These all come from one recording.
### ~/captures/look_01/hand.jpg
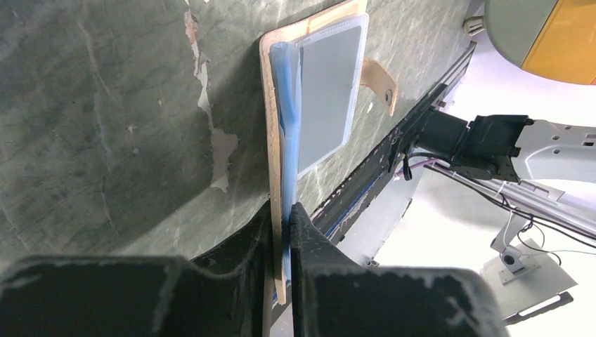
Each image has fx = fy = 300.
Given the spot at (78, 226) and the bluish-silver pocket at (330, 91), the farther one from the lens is the bluish-silver pocket at (330, 91).
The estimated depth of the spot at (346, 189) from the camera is 33.5 centimetres.
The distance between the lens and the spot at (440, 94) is 49.4 centimetres.
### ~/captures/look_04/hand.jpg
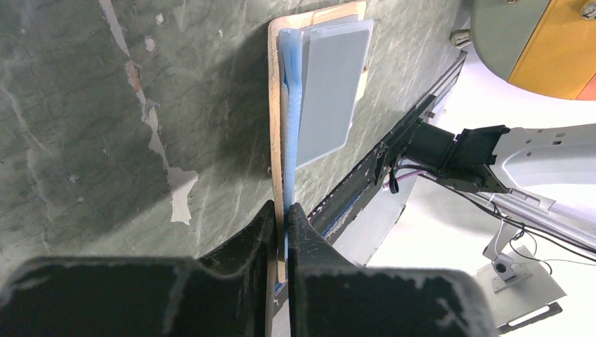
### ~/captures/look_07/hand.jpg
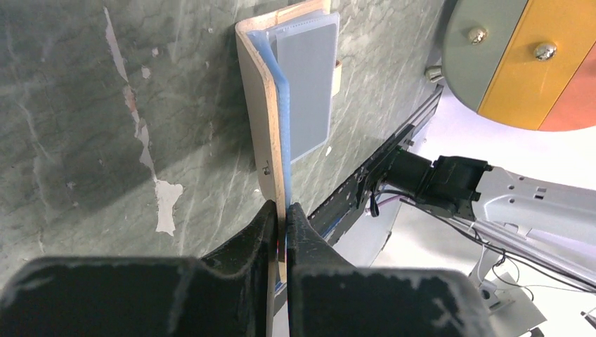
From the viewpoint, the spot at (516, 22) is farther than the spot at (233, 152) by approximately 18.2 centimetres.
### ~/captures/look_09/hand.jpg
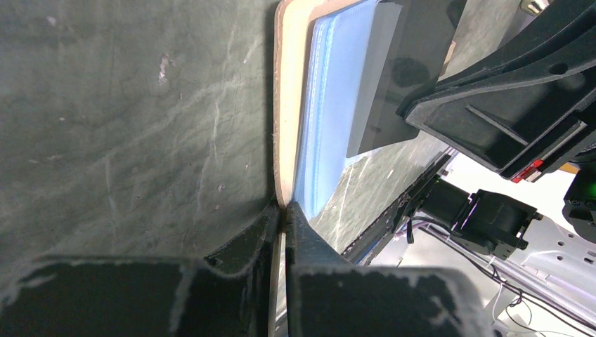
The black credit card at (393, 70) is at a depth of 15.6 centimetres.
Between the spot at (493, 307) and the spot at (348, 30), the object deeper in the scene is the spot at (493, 307).
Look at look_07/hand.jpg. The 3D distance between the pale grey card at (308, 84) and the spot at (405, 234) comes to 99.8 centimetres.
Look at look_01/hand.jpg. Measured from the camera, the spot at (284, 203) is 13.1 centimetres away.
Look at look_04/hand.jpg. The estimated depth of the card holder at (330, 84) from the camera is 18.9 centimetres.
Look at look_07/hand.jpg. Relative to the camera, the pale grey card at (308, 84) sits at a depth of 19.1 centimetres.
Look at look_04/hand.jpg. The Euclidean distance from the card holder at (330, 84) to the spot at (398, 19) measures 12.6 centimetres.
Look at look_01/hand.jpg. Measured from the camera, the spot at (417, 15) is 27.3 centimetres away.
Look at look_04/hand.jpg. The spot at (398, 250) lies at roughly 107.7 centimetres from the camera.
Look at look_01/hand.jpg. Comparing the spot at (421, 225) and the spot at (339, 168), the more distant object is the spot at (421, 225).
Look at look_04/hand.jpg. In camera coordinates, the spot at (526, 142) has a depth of 34.9 centimetres.
